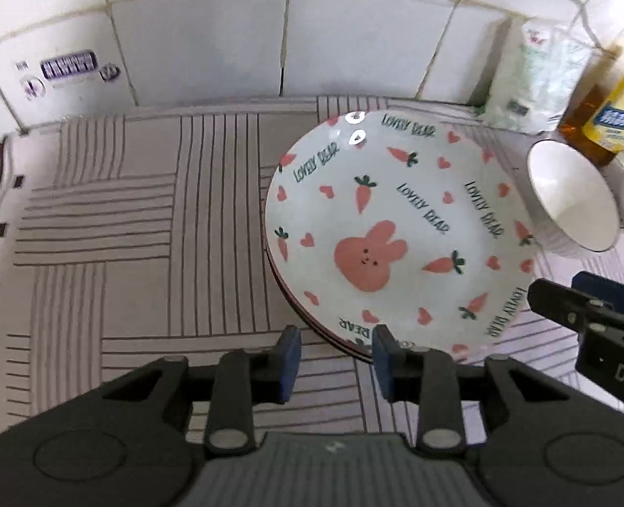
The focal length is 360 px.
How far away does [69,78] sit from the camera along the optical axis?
0.853ft

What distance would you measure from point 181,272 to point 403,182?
0.181 metres

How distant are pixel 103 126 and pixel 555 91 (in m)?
0.450

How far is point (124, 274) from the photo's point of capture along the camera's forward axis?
0.243m

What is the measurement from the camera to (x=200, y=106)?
1.036 feet

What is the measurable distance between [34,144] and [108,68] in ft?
0.364

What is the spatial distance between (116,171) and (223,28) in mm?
151

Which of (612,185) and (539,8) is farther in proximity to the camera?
(612,185)

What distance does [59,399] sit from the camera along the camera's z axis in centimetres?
20.1

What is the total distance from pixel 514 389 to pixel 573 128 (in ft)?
1.464

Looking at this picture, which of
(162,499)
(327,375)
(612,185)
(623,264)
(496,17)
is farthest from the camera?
(612,185)

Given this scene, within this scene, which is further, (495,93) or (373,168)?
(495,93)

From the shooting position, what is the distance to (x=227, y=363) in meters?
0.093

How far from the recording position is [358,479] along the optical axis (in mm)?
51

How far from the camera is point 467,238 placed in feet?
0.866

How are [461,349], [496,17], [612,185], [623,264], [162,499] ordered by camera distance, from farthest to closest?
[612,185], [623,264], [496,17], [461,349], [162,499]

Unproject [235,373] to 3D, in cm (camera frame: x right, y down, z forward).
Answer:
(-2.0, 3.0, 8.8)

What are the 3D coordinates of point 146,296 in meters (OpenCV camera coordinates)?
(-0.117, 0.030, 0.239)

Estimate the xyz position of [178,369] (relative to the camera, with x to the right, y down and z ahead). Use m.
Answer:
(-0.035, 0.030, 0.088)

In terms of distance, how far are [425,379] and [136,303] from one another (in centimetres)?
21.6

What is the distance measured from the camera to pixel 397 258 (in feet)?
0.827

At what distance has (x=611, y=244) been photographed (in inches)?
9.27

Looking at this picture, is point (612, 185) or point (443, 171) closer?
point (443, 171)
